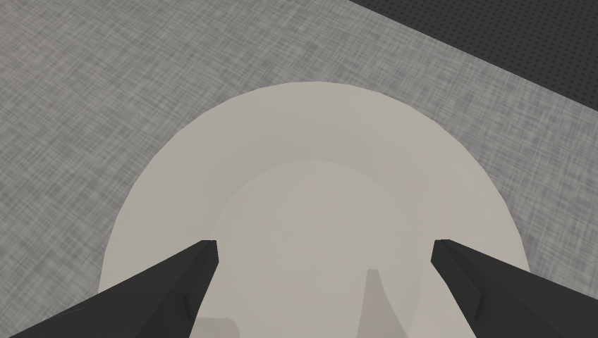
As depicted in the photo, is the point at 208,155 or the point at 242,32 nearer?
the point at 208,155

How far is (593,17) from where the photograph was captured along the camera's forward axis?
51.14 inches

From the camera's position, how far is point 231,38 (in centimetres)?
19.6

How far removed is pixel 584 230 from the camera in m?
0.153

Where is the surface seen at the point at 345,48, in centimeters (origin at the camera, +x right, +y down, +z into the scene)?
(3.4, -8.9, 19.3)

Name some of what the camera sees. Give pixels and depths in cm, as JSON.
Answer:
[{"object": "plate", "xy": [315, 215], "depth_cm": 15.3}]

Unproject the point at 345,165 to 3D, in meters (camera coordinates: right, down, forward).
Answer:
(0.029, -0.002, 0.162)

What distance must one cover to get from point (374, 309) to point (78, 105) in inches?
9.04

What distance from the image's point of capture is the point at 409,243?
0.484ft

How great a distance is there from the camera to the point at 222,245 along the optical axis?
0.486 feet

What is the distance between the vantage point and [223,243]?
0.487 ft

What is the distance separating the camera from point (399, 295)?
0.458 feet

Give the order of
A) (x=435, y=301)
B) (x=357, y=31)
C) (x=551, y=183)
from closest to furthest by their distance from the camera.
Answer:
(x=435, y=301) < (x=551, y=183) < (x=357, y=31)

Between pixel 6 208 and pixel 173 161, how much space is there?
0.112 meters

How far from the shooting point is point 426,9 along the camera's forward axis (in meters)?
1.325

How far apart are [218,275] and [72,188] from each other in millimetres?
109

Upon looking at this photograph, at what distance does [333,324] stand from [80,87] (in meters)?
0.227

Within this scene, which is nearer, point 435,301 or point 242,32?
point 435,301
